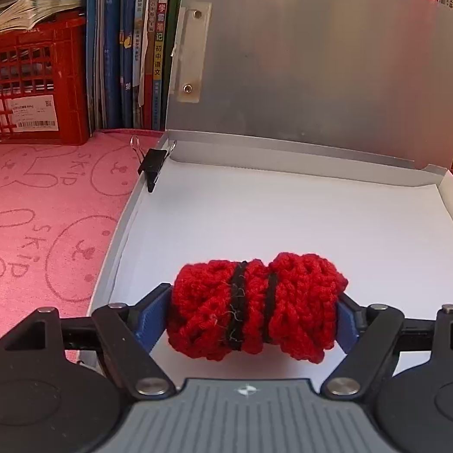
**Question:** At what distance from the camera does the red yarn roll seen at (310, 285) appear?
(a) 231mm
(b) 127mm
**Answer:** (b) 127mm

**Question:** How wide do my fingers need to spread to hold the red yarn roll seen at (310, 285)?
(a) 28mm
(b) 40mm
(c) 19mm
(d) 57mm
**Answer:** (b) 40mm

**Question:** The red yarn roll seen at (310, 285): how long?
(a) 66mm
(b) 145mm
**Answer:** (a) 66mm

